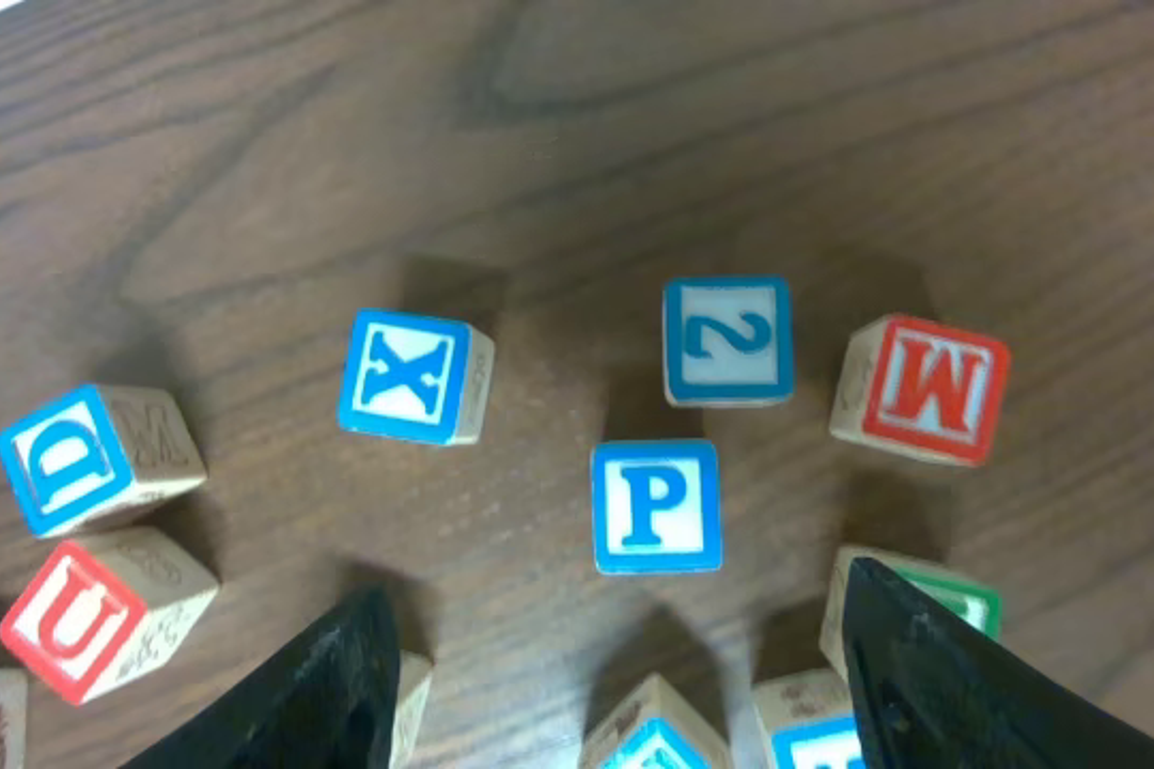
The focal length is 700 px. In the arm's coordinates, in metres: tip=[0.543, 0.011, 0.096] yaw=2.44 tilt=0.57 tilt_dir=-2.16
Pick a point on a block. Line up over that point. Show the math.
Block: pixel (107, 609)
Going straight down, the gripper lands at: (624, 570)
Gap right in the image: about -0.129 m
Gap up in the image: about -0.011 m
Image right, in the arm's axes = (cos(yaw), sin(yaw)) = (cos(2.44), sin(2.44)) = (-0.764, 0.645)
Image up, in the arm's axes = (-sin(yaw), cos(yaw)) = (-0.645, -0.764)
Move = gap right * image right + gap up * image up = -0.129 * (-0.764, 0.645) + (-0.011) * (-0.645, -0.764) = (0.106, -0.075) m
Goal = tip + move = (0.543, 0.011) + (0.106, -0.075) = (0.649, -0.064) m
Distance to move = sqrt(0.106^2 + (-0.075)^2) = 0.130 m
Lined up to begin with (within 0.02 m)? 0.130 >= 0.02, so no
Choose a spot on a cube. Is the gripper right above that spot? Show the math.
Cube: pixel (99, 451)
Going straight down, the gripper lands at: (624, 570)
Gap right in the image: about -0.134 m
Gap up in the image: about 0.028 m
Image right, in the arm's axes = (cos(yaw), sin(yaw)) = (cos(2.44), sin(2.44)) = (-0.764, 0.645)
Image up, in the arm's axes = (-sin(yaw), cos(yaw)) = (-0.645, -0.764)
Move = gap right * image right + gap up * image up = -0.134 * (-0.764, 0.645) + 0.028 * (-0.645, -0.764) = (0.084, -0.108) m
Goal = tip + move = (0.543, 0.011) + (0.084, -0.108) = (0.627, -0.097) m
Distance to move = sqrt(0.084^2 + (-0.108)^2) = 0.137 m
Lined up (within 0.02 m)? 0.137 >= 0.02, so no
